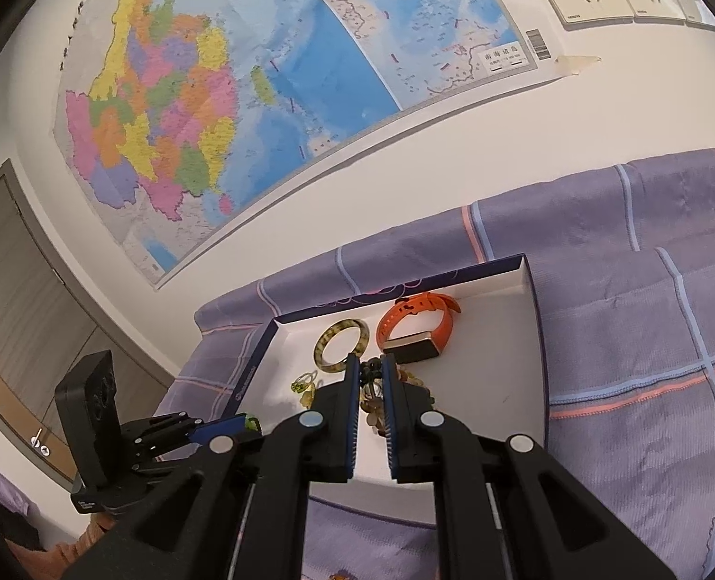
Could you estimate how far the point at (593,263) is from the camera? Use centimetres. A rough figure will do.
The depth is 18 centimetres.
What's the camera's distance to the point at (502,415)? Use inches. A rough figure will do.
Roughly 6 inches from the viewpoint.
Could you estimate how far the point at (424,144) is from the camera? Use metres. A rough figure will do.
I'd estimate 0.25 metres.
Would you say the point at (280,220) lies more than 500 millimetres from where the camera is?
No.
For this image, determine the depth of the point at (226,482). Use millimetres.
Close to 56 millimetres.
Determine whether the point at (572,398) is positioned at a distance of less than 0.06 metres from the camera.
No.
